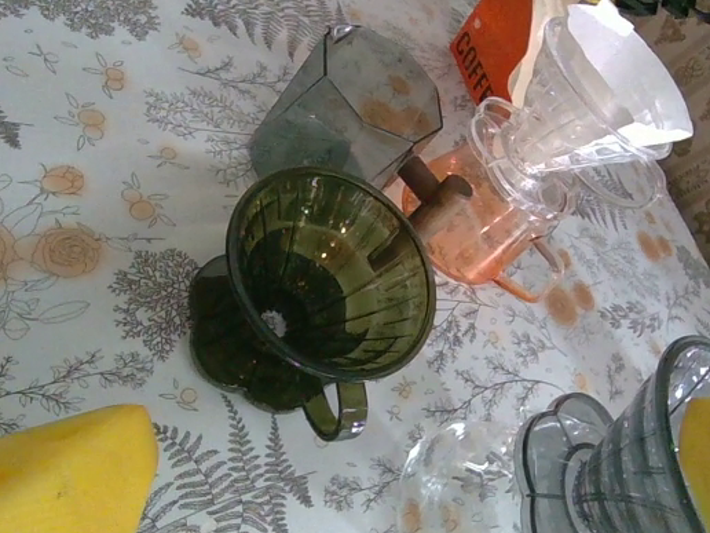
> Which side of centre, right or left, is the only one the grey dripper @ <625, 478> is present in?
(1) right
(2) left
1
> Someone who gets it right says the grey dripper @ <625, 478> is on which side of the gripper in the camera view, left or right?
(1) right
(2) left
1
